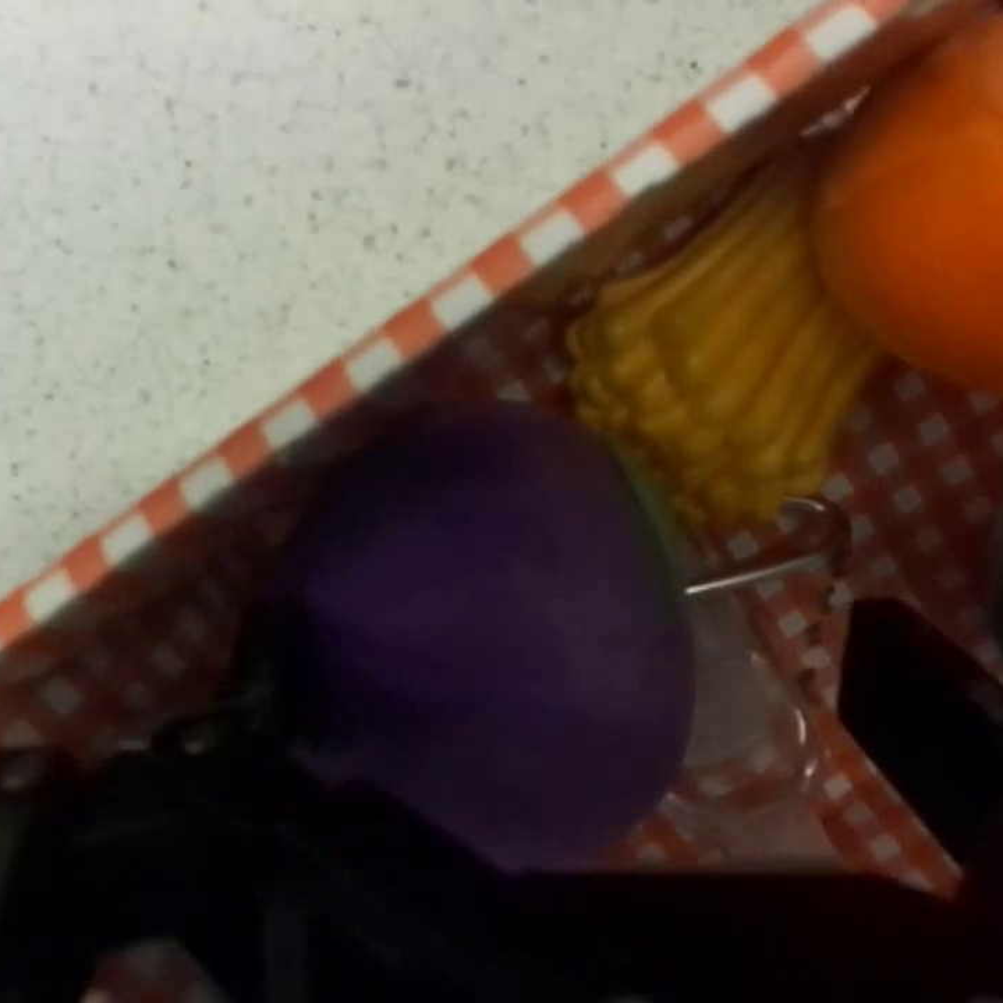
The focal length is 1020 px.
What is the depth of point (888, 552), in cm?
20.6
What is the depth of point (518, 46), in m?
0.181
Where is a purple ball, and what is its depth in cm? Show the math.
Pixel: (478, 628)
Edge pixels: (298, 525), (689, 721)
Apparent span = √((689 − 298)² + (721 − 525)²) = 437 px
Actual span ≈ 6.5 cm
Distance = focal length × actual span ÷ apparent span = 1020 × 6.5 ÷ 437 = 15.2 cm
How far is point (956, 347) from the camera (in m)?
0.146
